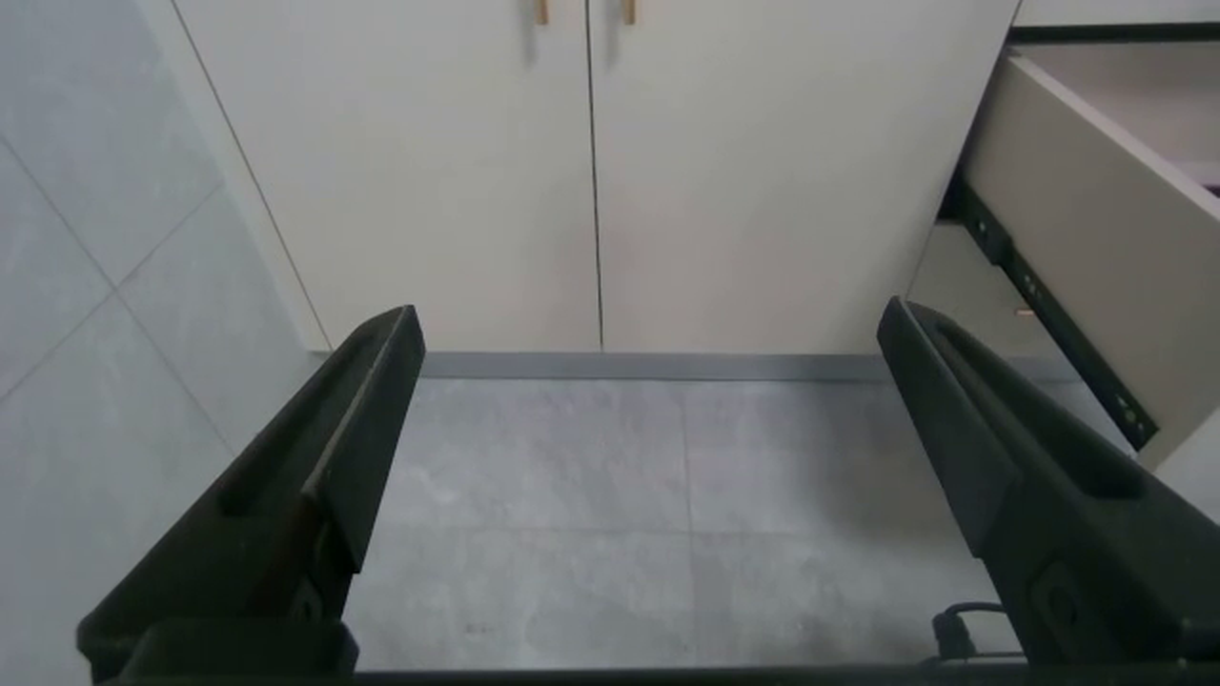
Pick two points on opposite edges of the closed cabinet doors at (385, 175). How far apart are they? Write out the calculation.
Real size ~ 39.1 cm
Edge pixels: (254, 175), (591, 175)
Size in pixels = 591 - 254 = 337 px
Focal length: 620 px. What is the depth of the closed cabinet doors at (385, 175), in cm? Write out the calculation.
Depth = focal length * real size / size in pixels = 620 * 39.1 / 337 = 71.9 cm
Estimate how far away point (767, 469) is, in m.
0.88
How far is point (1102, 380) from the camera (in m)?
0.49
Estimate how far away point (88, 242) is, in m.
0.54
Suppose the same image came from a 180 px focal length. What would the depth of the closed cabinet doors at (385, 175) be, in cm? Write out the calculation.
Depth = focal length * real size / size in pixels = 180 * 39.1 / 337 = 20.9 cm
